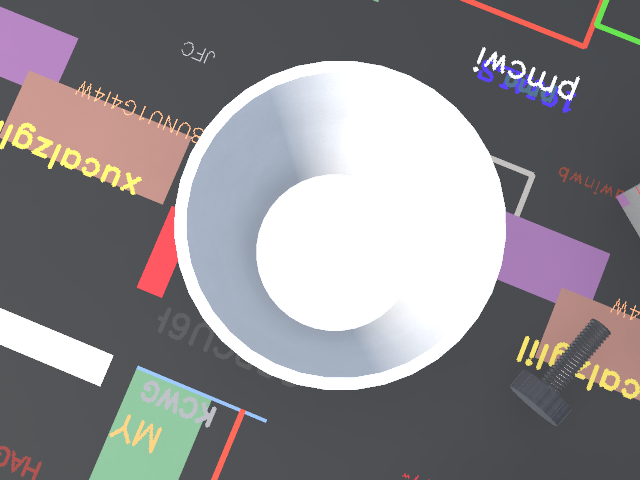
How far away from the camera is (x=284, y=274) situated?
0.321 metres

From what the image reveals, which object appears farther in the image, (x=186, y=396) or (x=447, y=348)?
(x=186, y=396)

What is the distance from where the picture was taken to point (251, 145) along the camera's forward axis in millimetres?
271

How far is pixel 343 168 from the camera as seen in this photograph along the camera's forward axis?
12.55 inches

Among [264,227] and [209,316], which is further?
[264,227]

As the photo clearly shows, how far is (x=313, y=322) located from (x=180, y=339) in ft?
0.146

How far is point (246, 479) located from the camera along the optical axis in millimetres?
318

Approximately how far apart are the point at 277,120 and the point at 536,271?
111mm

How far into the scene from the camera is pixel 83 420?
32.0cm

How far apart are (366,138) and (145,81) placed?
88mm

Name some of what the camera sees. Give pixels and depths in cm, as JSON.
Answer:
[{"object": "cup", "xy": [340, 225], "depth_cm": 32.3}]

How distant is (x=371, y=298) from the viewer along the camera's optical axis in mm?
321

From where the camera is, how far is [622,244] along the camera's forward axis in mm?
327

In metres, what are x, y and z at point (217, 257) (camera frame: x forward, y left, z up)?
(0.270, 0.028, -0.005)

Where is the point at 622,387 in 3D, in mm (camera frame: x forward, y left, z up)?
(322, -99, -48)

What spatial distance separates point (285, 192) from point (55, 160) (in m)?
0.078

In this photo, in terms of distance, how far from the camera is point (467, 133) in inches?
9.68

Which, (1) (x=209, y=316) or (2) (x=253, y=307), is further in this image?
(2) (x=253, y=307)
